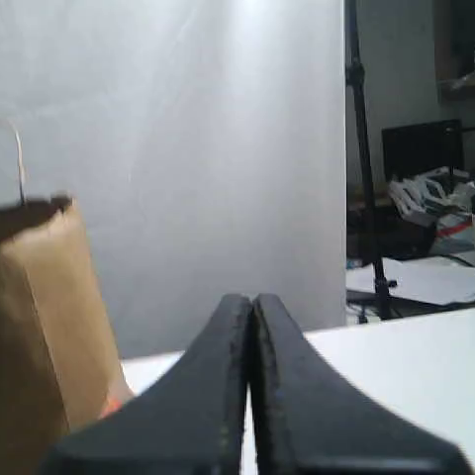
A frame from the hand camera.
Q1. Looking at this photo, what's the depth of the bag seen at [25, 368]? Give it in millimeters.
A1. ~347 millimeters

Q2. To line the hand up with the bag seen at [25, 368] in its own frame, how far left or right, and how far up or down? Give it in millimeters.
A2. 153 millimeters to the left, 148 millimeters down

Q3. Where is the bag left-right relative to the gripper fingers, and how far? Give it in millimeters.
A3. 153 millimeters to the left

